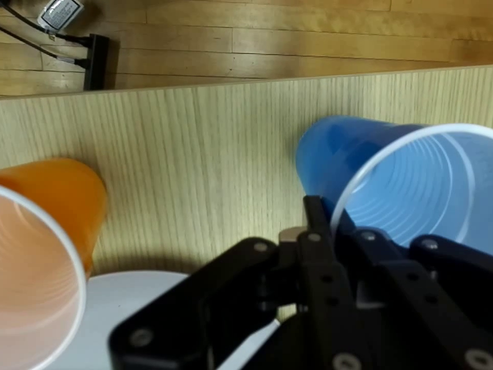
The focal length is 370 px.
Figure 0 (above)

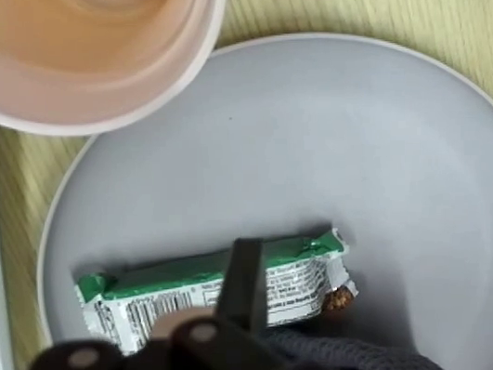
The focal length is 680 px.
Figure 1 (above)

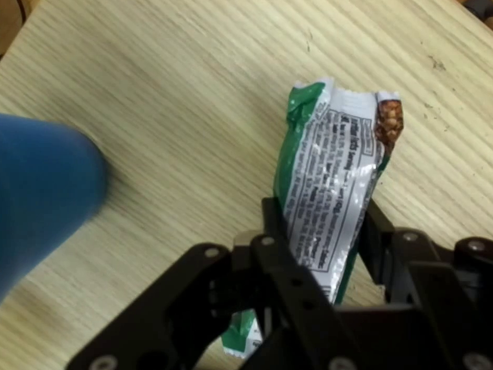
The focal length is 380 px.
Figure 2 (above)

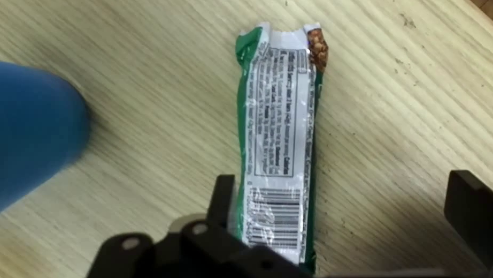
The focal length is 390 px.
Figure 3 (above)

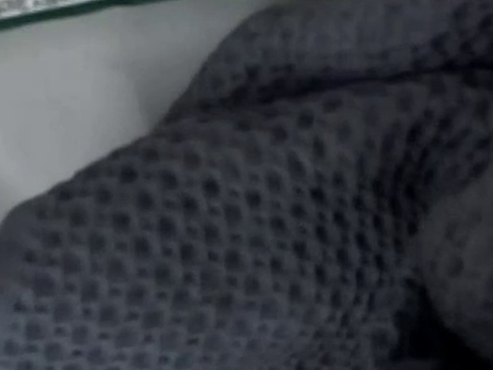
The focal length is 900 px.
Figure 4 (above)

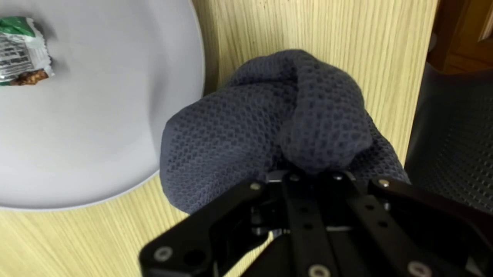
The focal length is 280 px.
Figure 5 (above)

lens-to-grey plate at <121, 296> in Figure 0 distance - 11.1 inches
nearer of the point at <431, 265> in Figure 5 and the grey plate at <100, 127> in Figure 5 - The point at <431, 265> in Figure 5
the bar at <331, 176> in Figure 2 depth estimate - 5.8 inches
